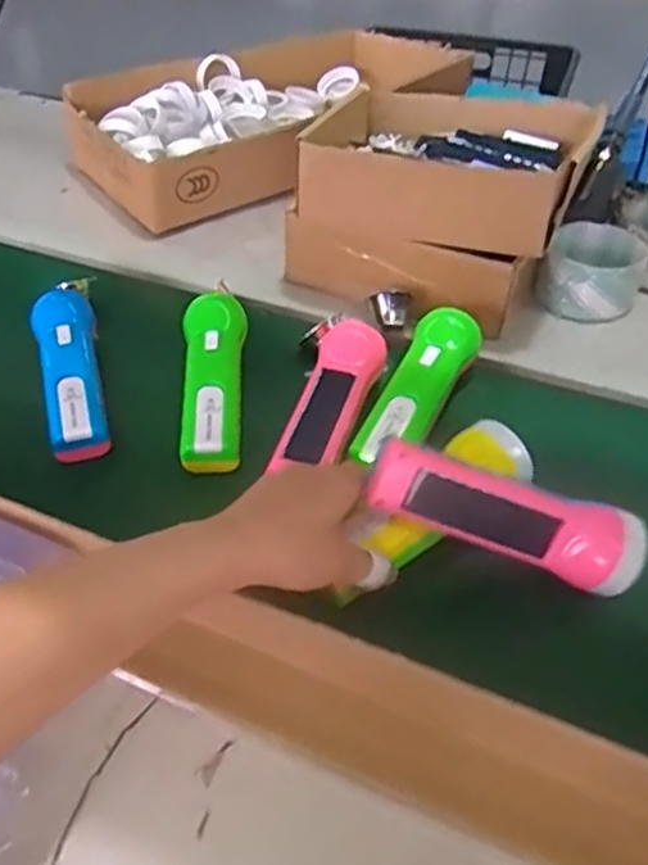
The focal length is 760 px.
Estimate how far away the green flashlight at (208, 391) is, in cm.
59.3
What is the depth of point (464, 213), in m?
0.608
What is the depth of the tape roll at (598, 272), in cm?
66.8
